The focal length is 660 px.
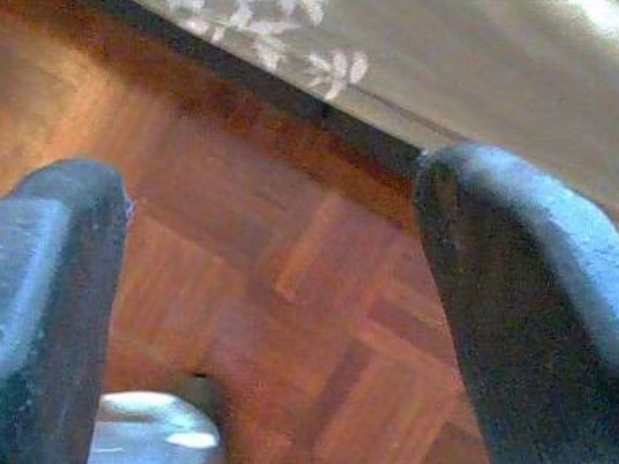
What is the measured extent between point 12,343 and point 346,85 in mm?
434

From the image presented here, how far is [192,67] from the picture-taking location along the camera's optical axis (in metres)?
0.687

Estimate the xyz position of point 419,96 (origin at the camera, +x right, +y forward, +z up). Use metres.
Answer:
(0.070, 0.436, 0.087)

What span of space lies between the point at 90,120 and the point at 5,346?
67.9 cm

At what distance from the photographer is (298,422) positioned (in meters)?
0.695

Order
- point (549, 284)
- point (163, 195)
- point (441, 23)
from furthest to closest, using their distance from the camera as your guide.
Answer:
point (163, 195)
point (441, 23)
point (549, 284)

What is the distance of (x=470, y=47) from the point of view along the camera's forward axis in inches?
14.26

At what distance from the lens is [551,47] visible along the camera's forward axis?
330mm

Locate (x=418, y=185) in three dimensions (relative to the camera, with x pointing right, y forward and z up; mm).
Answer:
(17, 104, 7)

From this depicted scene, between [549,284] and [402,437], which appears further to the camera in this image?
[402,437]

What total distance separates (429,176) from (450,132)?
0.377 metres

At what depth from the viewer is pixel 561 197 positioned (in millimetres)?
74

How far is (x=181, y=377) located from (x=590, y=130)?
487 millimetres

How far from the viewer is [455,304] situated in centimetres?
9.0

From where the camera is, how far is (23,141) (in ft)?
2.261

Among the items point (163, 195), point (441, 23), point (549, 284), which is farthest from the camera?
point (163, 195)

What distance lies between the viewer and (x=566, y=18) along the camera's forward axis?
1.019ft

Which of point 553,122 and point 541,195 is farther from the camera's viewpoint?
point 553,122

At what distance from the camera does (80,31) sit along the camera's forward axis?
687 millimetres

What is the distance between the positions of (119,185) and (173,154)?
24.17 inches

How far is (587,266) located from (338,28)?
0.366 m

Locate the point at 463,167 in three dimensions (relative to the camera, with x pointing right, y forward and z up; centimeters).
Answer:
(2.0, 8.7, 0.8)

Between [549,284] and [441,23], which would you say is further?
[441,23]
